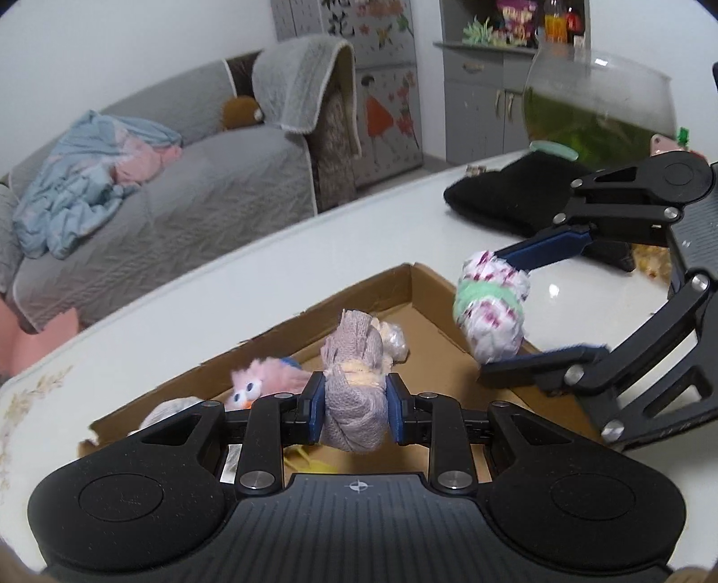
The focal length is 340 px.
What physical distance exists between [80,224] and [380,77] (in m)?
1.314

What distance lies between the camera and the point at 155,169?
1.019m

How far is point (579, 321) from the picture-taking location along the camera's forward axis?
0.274 m

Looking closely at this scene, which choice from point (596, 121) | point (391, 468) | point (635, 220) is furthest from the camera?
point (596, 121)

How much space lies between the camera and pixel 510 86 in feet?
3.287

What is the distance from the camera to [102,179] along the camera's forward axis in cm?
81.6

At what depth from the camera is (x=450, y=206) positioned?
1.341ft

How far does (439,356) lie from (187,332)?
254 mm

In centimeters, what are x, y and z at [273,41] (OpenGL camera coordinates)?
(-43.3, 134.0, -128.1)

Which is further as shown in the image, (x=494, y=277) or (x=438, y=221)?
(x=438, y=221)

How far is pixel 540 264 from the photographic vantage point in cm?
15.1

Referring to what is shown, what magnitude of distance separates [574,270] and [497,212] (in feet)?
0.378

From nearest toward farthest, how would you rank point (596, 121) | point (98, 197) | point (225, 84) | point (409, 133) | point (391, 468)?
point (391, 468) < point (596, 121) < point (98, 197) < point (225, 84) < point (409, 133)

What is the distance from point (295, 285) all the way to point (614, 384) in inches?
12.36

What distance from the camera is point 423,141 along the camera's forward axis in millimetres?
1584

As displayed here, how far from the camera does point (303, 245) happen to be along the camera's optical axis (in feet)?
1.347

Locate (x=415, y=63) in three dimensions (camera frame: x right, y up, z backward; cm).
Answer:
(26.8, 115.4, -128.6)

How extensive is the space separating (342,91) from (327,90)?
0.212 ft

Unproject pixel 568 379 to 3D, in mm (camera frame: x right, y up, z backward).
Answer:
(74, -26, -100)

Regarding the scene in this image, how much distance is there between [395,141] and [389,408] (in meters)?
1.597

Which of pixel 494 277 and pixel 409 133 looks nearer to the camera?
pixel 494 277

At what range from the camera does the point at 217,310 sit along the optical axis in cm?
34.3

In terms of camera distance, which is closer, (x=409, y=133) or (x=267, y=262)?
(x=267, y=262)
